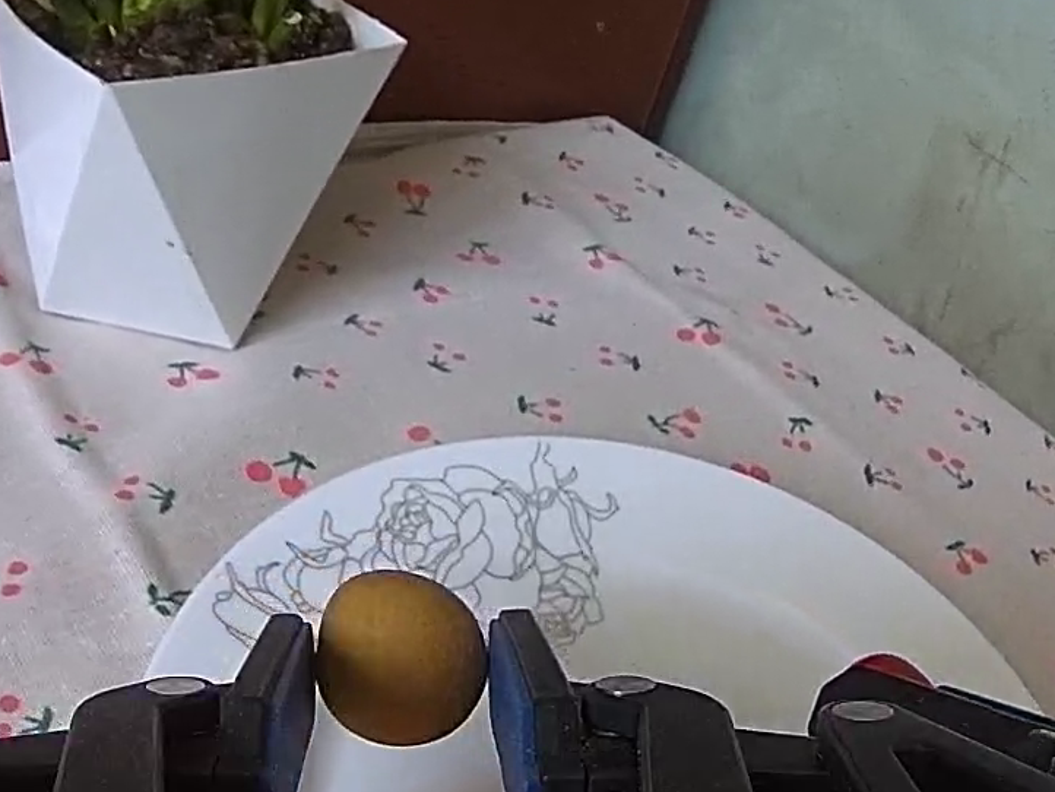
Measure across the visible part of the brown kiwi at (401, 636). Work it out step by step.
Real span: about 2.4 cm
Endpoints: (401, 570), (401, 748)
Span in the image = 748 - 570 = 178 px
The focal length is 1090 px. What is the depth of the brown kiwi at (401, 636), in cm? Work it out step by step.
Distance from the camera = focal length * real span / span in the image = 1090 * 2.4 / 178 = 14.7 cm
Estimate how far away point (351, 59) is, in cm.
25.6
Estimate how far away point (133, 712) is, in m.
0.095
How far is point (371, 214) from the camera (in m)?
0.359
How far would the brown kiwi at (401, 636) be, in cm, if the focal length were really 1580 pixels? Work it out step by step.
Distance from the camera = focal length * real span / span in the image = 1580 * 2.4 / 178 = 21.3 cm
